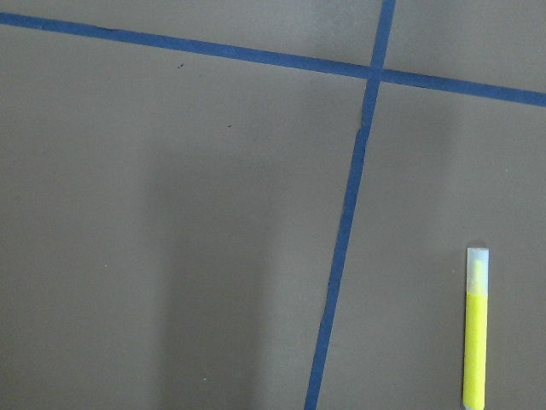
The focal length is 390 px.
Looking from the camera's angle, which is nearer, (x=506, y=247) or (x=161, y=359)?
(x=506, y=247)

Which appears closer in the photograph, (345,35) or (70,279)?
(345,35)

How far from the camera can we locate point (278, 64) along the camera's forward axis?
32.5 cm

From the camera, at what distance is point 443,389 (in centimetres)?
32.6

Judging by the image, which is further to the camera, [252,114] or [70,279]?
[70,279]

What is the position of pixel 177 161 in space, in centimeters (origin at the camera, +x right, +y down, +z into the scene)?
(-8.3, -3.6, 33.7)

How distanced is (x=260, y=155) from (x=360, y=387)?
213mm

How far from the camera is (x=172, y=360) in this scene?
0.346 meters

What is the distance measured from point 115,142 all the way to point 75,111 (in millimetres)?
45

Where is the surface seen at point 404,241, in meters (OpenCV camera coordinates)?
(0.107, 0.031, 0.323)

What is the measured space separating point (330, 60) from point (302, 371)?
0.261 meters

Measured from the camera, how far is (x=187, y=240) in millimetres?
339

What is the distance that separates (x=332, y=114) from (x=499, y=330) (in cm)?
22.2

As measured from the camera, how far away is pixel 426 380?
0.327 metres

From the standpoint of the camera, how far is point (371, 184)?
0.323 meters

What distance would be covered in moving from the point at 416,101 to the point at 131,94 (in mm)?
237

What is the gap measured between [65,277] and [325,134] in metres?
0.260

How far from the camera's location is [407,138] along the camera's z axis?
0.319 m

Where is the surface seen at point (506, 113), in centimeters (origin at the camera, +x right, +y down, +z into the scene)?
(18.3, -7.1, 31.1)

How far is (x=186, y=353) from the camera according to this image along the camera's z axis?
344mm

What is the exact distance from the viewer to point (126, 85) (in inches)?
13.27
